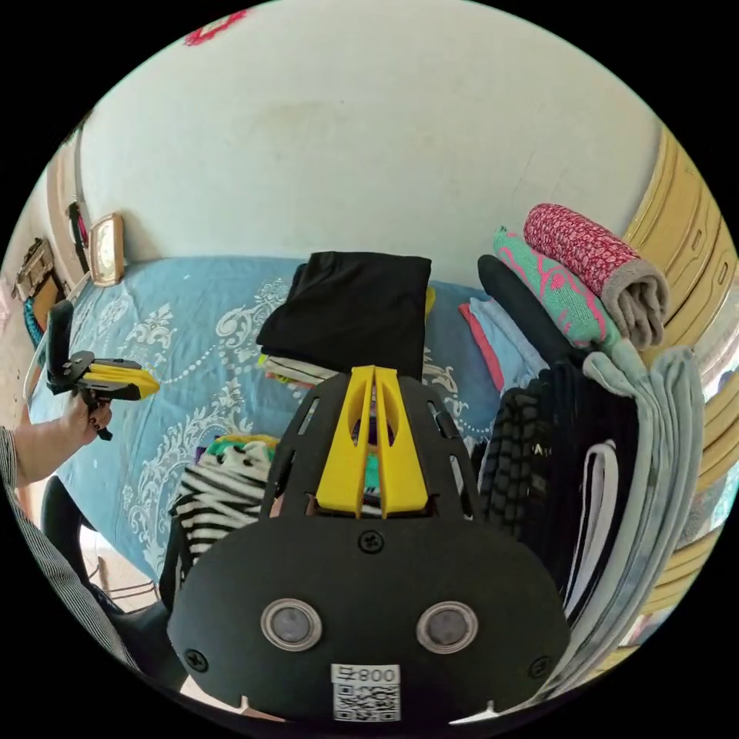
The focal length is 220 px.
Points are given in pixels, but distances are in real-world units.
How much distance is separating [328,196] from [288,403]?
73.3 centimetres

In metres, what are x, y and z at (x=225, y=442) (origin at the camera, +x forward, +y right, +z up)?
(0.381, -0.308, -0.135)

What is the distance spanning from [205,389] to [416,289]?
0.668 metres

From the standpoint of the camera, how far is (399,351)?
1.621ft

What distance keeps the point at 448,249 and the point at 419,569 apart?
962 millimetres

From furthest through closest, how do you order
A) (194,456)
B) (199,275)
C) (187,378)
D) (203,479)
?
(199,275) > (187,378) > (194,456) > (203,479)

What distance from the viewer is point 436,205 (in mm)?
618

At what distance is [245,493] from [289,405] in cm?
28.6

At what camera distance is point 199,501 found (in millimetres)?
246

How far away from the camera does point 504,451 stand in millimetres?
325

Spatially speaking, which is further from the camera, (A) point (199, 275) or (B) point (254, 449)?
(A) point (199, 275)

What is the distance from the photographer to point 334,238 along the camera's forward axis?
2.561ft

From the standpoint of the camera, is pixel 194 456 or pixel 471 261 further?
pixel 471 261

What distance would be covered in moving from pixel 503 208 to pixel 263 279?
967 millimetres

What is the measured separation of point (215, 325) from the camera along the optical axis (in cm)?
62.3

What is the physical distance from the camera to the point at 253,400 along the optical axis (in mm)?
519

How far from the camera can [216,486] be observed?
26.5 centimetres

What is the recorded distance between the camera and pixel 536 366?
45.8 centimetres

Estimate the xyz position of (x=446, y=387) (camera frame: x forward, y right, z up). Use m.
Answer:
(0.574, 0.200, -0.027)

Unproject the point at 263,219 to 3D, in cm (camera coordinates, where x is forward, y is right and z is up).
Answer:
(69.2, -45.5, 65.4)

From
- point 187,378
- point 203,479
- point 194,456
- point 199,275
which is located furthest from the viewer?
point 199,275

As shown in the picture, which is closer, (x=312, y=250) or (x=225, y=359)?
(x=225, y=359)

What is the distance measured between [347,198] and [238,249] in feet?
1.920
